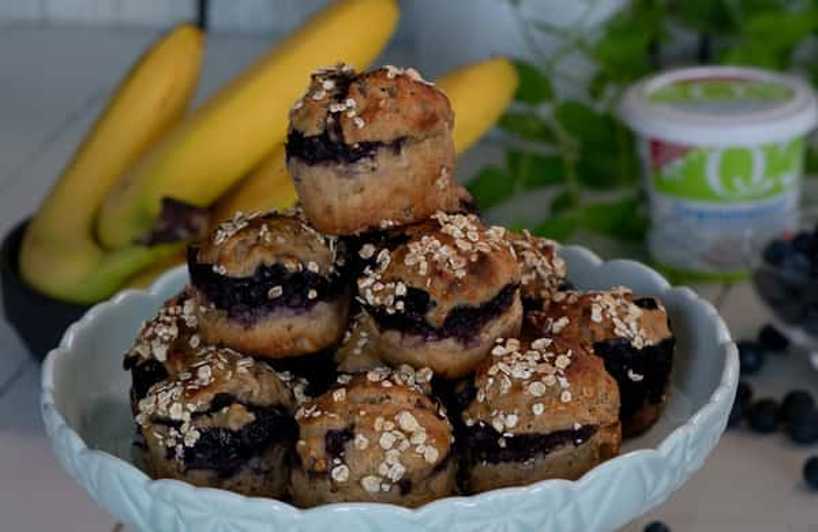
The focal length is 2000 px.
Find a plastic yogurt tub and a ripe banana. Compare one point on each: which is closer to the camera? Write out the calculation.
Plastic yogurt tub: at (717, 163), depth ≈ 101.1 cm
Ripe banana: at (278, 188), depth ≈ 91.3 cm
Depths: 91.3 < 101.1
Closer to the camera: ripe banana
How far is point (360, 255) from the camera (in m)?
0.73
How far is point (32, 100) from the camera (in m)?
1.33
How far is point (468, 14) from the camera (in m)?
1.16
